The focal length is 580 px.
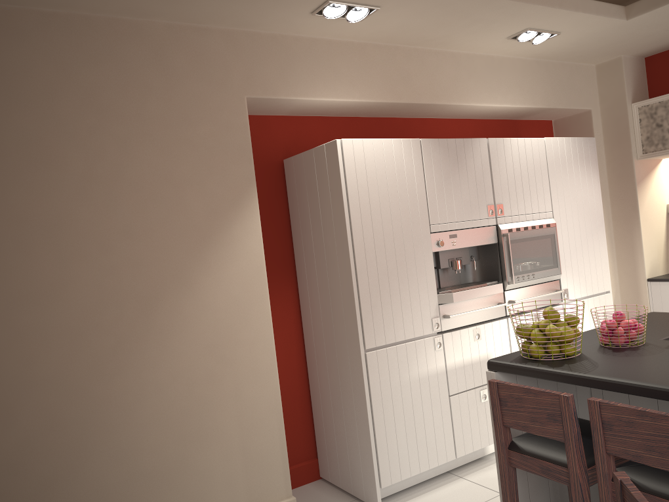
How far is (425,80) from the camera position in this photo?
427cm

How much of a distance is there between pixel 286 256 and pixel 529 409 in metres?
2.21

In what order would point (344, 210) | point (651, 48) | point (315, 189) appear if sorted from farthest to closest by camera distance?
point (651, 48), point (315, 189), point (344, 210)

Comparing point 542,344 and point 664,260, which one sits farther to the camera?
point 664,260

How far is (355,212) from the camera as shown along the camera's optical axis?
3.53 metres

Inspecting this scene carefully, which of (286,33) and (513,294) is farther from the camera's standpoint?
(513,294)

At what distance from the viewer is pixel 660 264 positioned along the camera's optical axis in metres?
5.30

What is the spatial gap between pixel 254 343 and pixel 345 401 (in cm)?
73

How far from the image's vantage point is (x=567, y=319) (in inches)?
105

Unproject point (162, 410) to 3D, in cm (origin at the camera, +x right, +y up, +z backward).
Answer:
(-93, -87, -317)

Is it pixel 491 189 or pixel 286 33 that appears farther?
pixel 491 189

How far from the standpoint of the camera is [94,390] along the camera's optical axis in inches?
118

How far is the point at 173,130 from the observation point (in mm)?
3265

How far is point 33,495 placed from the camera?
111 inches

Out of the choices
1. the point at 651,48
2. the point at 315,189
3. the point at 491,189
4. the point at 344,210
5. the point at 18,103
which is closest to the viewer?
the point at 18,103

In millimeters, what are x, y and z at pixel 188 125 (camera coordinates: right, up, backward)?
(-832, 718, -3312)

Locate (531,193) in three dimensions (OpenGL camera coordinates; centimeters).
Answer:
(148, 43, -437)

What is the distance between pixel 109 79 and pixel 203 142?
0.59m

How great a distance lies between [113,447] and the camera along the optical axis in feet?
9.94

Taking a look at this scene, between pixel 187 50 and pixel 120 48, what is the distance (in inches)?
14.8

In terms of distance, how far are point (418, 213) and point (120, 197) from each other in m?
1.82

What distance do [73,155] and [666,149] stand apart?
464 cm

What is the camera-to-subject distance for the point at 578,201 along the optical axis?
4.66 m
